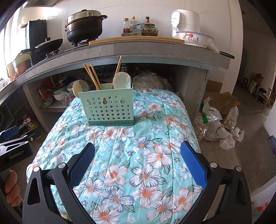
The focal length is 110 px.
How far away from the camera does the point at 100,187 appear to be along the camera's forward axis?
0.691 feet

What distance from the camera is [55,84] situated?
3.106 feet

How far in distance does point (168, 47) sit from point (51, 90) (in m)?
1.210

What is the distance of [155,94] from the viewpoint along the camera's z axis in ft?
1.813

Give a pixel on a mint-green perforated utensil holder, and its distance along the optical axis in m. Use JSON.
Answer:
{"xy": [107, 107], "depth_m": 0.347}

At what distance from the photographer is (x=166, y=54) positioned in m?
0.402

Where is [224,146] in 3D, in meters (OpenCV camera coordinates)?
(0.886, 0.334, 0.769)

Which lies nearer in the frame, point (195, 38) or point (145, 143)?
point (145, 143)

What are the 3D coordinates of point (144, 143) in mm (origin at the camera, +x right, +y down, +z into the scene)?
(24, 91, 318)

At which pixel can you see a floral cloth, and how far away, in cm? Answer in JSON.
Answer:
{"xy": [138, 155], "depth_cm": 28.7}

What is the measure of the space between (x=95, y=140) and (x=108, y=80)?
2.093ft

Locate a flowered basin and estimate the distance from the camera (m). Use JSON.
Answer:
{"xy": [195, 38], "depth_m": 0.362}

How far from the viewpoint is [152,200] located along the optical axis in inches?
7.31

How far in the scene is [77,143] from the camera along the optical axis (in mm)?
320

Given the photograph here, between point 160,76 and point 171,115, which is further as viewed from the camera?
point 160,76

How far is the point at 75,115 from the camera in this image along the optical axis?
42.8cm

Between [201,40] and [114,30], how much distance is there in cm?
77.5

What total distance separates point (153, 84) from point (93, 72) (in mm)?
407

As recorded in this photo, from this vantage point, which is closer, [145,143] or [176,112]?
[145,143]

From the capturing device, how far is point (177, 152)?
278mm
